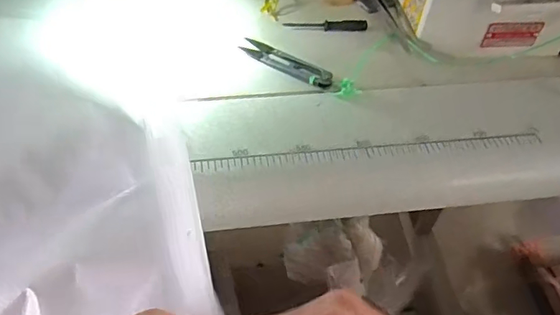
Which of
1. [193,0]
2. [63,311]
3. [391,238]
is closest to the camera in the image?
[63,311]

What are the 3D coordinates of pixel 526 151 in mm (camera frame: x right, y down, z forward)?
(201, -5, 403)

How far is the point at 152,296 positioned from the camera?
273 millimetres

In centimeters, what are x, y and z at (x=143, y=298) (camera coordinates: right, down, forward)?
(-7.6, 7.8, 27.4)

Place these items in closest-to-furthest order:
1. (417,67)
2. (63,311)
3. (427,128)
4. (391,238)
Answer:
(63,311) < (427,128) < (417,67) < (391,238)

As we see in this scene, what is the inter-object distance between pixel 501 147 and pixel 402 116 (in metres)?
0.082

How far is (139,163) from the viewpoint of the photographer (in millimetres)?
349

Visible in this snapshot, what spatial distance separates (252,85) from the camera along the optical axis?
424 mm

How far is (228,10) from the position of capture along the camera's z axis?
19.34 inches

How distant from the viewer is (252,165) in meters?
0.378

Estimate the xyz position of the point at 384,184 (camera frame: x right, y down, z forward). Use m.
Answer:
(0.081, 0.021, 0.386)

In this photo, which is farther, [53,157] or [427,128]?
[427,128]

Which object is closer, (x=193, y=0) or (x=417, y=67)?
(x=417, y=67)

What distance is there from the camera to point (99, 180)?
1.129ft

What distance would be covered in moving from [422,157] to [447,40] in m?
0.132

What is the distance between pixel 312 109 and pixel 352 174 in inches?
2.58

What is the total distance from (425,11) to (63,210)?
1.129 feet

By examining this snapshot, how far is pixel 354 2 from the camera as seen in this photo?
0.507m

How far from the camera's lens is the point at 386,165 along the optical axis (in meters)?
0.391

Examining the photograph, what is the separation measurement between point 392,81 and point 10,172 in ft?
1.020

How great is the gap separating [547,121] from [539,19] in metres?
0.095

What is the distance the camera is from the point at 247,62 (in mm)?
442

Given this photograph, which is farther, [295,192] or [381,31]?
[381,31]
